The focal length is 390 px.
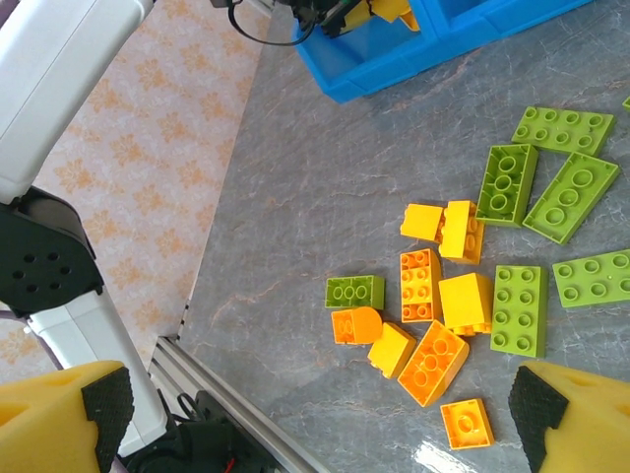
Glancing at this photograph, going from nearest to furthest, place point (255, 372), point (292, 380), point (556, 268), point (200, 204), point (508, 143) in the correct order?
point (556, 268) < point (508, 143) < point (292, 380) < point (255, 372) < point (200, 204)

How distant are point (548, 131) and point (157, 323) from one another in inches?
28.25

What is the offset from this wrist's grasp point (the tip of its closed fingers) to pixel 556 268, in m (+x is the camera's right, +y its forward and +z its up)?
(0.171, 0.181, 0.010)

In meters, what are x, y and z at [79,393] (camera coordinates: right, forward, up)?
(-0.047, 0.075, -0.031)

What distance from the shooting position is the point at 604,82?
29.0cm

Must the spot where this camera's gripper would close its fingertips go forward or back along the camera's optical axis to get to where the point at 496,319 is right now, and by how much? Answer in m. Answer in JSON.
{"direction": "forward", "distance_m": 0.190}

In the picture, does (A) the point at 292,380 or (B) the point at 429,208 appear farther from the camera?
(A) the point at 292,380

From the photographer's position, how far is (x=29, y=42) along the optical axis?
0.233 metres

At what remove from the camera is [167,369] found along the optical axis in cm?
69.3

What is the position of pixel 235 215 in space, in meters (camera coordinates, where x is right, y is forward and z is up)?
(-0.141, 0.651, 0.030)

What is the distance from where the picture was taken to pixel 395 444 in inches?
13.40

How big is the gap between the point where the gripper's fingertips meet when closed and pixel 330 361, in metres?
0.343

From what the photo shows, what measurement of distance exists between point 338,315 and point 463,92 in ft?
0.839

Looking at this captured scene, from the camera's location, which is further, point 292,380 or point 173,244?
point 173,244

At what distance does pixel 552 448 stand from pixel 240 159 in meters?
0.665

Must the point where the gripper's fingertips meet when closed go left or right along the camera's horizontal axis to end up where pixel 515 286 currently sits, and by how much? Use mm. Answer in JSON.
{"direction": "right", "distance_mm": 145}

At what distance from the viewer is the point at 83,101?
0.262m

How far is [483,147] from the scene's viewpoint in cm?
35.0

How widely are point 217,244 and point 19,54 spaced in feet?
1.503

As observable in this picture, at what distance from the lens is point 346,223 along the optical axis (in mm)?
453

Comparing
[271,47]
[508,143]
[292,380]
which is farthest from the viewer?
[271,47]

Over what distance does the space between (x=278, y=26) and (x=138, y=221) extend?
44.8 cm

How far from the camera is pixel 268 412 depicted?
47.1 cm

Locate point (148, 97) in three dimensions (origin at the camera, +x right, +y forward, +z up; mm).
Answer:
(-310, 692, 247)

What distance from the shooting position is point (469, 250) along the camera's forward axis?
1.042ft

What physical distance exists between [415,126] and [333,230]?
0.495 feet
